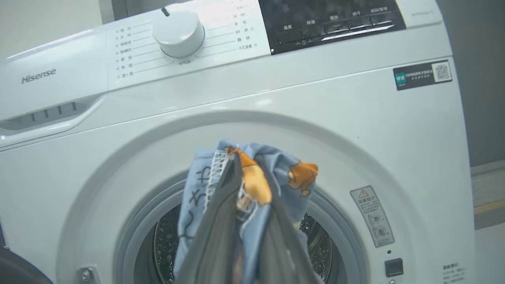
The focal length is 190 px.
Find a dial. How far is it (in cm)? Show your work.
Position in the image: (178, 28)
Endpoints: (152, 32), (204, 32)
Size in the image = 204 - 152 = 52 px
Actual size ≈ 5.7 cm
Depth = focal length · actual size / size in the image = 190 · 5.7 / 52 = 20.8 cm
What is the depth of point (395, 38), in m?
0.207
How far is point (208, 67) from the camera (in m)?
0.220
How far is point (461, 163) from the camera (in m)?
0.215
